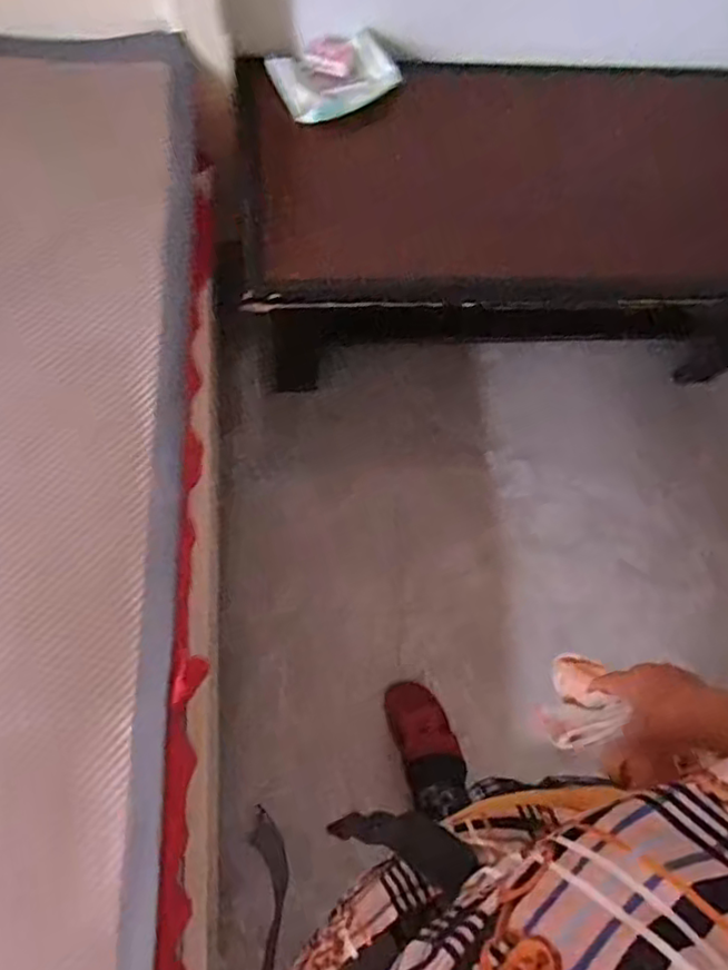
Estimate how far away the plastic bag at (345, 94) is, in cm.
111.9
